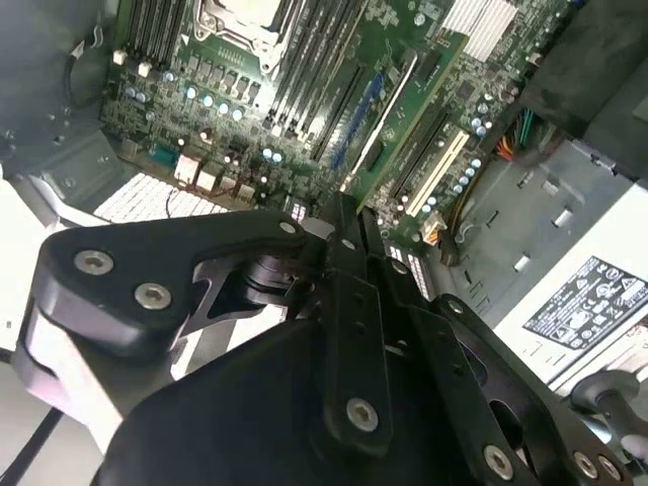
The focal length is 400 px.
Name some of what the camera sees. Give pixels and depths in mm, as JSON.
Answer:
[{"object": "motherboard", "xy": [234, 91], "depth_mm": 335}]

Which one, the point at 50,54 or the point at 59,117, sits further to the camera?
the point at 59,117

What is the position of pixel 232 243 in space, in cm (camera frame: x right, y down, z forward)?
(-2.1, 0.1, 9.5)

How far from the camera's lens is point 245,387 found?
67mm

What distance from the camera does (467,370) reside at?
85 millimetres

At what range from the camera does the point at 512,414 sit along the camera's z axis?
3.78 inches

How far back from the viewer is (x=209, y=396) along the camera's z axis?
6.2 cm

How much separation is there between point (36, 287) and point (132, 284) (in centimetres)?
1.6

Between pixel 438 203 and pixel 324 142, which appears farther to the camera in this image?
pixel 438 203

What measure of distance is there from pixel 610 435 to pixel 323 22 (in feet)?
2.014

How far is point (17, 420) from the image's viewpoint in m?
1.732

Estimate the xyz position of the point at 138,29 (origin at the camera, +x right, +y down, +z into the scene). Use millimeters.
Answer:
(-145, -166, 313)

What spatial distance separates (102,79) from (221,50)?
0.103m

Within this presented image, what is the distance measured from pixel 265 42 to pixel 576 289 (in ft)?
0.919

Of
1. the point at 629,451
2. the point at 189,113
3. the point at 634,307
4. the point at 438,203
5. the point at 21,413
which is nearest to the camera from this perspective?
the point at 634,307

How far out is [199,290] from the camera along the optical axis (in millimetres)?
95

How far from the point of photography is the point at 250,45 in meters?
0.312

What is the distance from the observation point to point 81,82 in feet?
0.988
